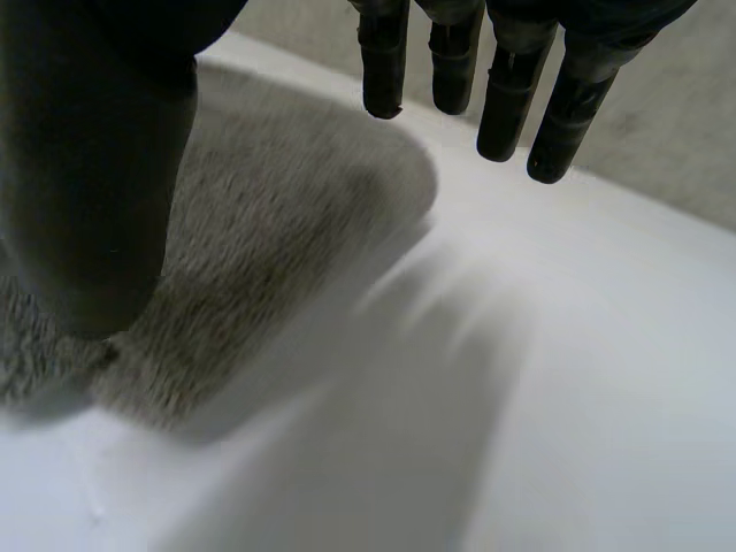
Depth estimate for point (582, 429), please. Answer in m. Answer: Roughly 0.184 metres
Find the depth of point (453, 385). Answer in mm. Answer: Roughly 191 millimetres
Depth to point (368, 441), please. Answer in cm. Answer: Roughly 16.4 centimetres
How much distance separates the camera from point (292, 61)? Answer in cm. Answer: Roughly 70.8 centimetres
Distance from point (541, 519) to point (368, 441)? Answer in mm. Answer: Roughly 62 millimetres
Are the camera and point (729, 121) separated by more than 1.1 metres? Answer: No
